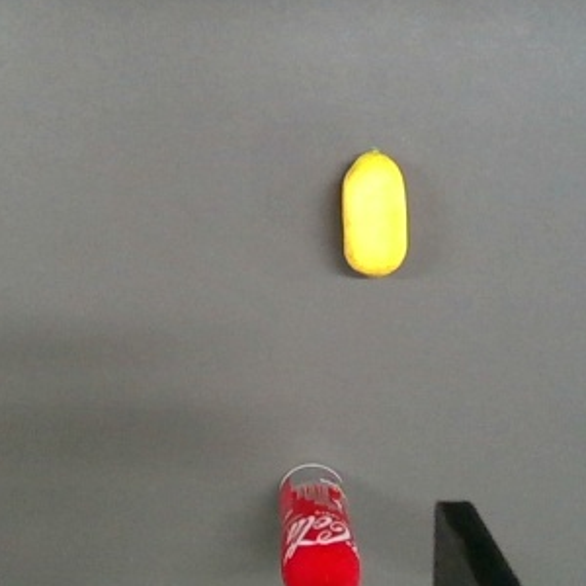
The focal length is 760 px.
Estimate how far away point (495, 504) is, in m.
0.607
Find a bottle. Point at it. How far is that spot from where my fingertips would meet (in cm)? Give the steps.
Where the fingertips would meet: at (204, 517), depth ≈ 15.5 cm
Bottle: at (317, 542), depth ≈ 49.1 cm
Ahead = object depth - fingertip depth = 49.1 - 15.5 = 33.6 cm
Right of the fingertips ≈ 5.3 cm
Down from the fingertips ≈ 13.2 cm
Total distance = √(ahead² + right² + down²) = √(33.6² + 5.3² + 13.2²) = 36.5 cm
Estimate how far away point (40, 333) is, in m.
0.582
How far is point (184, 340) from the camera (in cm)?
58.3
